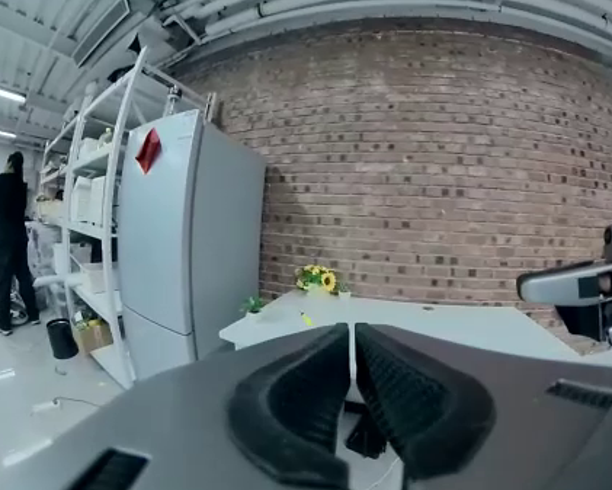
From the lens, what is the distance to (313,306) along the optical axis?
3.395ft

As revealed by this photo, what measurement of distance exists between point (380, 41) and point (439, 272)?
1435 mm

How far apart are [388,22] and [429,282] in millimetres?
1647

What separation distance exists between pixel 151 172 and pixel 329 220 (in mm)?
859

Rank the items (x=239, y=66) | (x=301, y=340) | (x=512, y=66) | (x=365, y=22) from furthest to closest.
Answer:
1. (x=239, y=66)
2. (x=365, y=22)
3. (x=512, y=66)
4. (x=301, y=340)

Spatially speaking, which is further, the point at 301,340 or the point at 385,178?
the point at 385,178

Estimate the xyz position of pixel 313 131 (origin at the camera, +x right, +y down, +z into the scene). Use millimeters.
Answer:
(27, -652, 1167)

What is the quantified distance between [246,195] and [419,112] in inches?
40.13

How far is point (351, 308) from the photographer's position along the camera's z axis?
1000 millimetres

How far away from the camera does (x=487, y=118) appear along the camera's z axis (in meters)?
0.80

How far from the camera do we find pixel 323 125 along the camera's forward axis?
1.14 meters

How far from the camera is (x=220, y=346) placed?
38.60 inches

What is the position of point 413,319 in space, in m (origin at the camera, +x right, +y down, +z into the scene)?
(0.447, 0.329, 0.850)

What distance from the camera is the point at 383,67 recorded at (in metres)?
0.98

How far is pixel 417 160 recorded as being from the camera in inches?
38.27

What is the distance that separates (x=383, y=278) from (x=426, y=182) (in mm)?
550

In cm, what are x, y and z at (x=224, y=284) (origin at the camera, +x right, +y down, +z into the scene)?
(-37.3, 18.1, 100.5)

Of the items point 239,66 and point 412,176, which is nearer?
point 412,176

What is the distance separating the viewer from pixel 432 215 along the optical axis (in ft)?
3.19

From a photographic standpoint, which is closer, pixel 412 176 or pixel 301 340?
pixel 301 340

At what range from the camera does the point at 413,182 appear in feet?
3.25

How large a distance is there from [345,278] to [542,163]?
1.28m

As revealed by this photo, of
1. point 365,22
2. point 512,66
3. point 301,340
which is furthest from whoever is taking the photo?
point 365,22
